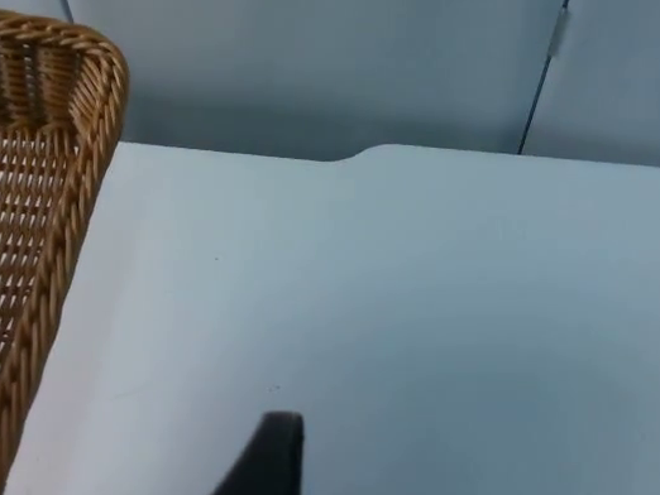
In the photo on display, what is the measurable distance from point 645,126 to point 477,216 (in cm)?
17.7

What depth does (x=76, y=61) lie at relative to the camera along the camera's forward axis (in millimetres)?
440

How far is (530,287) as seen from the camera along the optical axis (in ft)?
1.998

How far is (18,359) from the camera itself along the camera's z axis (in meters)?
0.348

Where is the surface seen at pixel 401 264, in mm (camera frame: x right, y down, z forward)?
(58, 14, 622)

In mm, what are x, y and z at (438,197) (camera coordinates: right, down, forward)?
(93, -43, 666)

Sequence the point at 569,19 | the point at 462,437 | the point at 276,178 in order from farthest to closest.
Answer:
the point at 276,178 > the point at 569,19 > the point at 462,437

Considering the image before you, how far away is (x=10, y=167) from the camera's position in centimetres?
47.3

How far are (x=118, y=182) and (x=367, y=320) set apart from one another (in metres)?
0.254

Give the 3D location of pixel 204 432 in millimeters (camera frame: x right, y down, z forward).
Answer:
(-87, 128, 532)

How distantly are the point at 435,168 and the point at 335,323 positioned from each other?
0.611 feet

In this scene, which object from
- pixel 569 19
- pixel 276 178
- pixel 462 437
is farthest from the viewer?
pixel 276 178

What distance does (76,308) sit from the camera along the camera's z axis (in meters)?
0.592

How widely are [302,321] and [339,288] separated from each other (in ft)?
0.137

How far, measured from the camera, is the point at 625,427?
0.537m

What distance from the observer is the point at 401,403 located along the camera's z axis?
1.795 ft

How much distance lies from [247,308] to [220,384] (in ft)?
0.220

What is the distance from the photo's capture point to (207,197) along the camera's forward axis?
2.176ft

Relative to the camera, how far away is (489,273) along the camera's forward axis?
61.7 centimetres

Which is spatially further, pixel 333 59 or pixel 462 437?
pixel 333 59

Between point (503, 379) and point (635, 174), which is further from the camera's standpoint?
point (635, 174)

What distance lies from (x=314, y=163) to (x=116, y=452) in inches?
11.84

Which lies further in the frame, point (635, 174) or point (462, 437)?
point (635, 174)
